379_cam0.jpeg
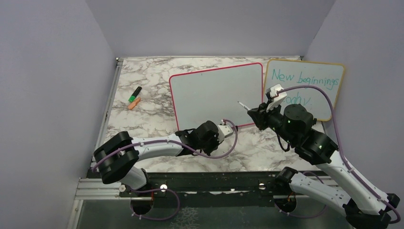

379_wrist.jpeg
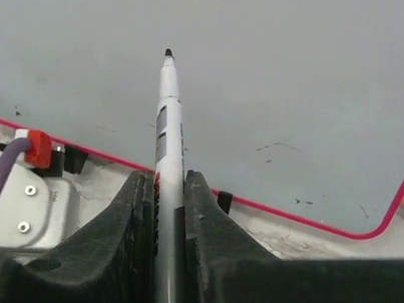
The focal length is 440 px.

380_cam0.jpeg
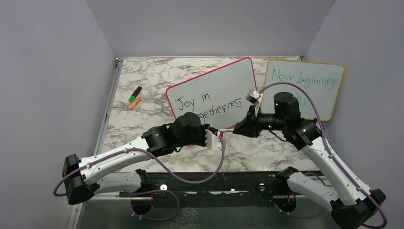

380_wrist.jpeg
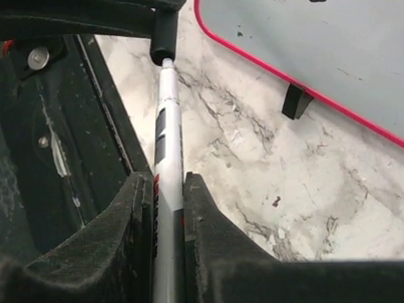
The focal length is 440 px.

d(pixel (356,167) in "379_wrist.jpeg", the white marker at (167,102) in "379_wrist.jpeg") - 9.3 inches
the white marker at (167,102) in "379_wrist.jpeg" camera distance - 6.7 inches
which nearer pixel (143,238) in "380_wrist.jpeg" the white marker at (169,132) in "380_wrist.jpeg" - Pixel (143,238) in "380_wrist.jpeg"
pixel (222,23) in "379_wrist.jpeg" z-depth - 13.0 inches
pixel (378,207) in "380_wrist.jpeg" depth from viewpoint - 13.5 inches
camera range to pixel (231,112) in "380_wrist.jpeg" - 15.8 inches
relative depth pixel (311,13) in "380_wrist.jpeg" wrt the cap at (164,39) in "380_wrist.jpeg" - 4.6 inches
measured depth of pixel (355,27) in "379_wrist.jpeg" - 11.9 inches
